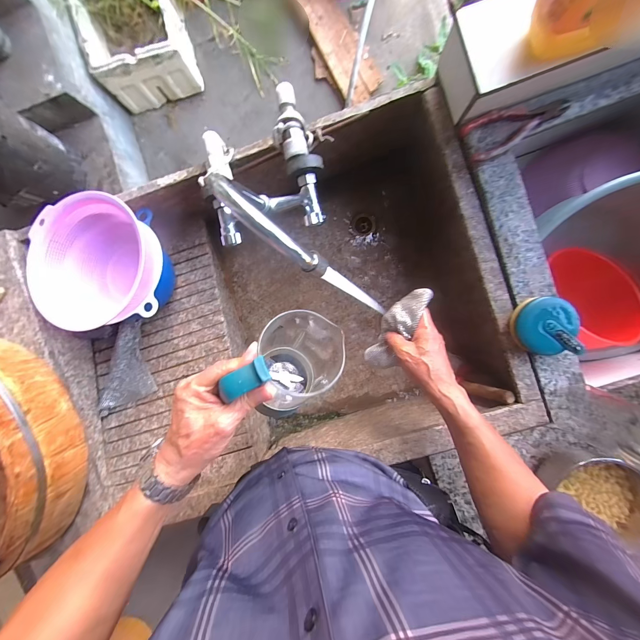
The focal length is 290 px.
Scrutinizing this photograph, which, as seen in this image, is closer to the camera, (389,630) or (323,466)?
(389,630)

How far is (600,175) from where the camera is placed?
1.717ft

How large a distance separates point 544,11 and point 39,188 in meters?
1.33

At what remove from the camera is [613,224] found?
581 millimetres

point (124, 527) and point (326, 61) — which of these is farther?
point (326, 61)

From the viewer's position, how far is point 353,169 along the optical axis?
64.1 cm

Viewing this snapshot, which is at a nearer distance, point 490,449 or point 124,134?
point 490,449

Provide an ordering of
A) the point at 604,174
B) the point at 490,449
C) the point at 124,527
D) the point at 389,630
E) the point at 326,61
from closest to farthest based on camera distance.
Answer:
the point at 389,630
the point at 124,527
the point at 490,449
the point at 604,174
the point at 326,61

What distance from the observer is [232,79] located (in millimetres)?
1255

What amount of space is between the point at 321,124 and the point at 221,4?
3.943 ft

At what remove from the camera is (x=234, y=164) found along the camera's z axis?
1.685 ft

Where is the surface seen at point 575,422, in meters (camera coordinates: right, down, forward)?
(0.400, 0.160, 0.449)

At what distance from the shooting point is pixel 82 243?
1.799ft

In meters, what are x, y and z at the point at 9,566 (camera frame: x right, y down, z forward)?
(-0.461, 0.367, 0.426)

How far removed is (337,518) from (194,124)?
5.230 feet

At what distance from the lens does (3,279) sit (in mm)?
528

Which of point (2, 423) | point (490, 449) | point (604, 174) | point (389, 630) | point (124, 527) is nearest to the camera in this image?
point (389, 630)

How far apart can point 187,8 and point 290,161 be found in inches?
55.69

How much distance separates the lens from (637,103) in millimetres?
538

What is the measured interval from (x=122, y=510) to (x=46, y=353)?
1.398 feet

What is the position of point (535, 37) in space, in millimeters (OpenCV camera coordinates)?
(259, -339, 344)

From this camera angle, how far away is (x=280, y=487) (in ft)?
1.09

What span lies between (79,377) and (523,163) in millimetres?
1058
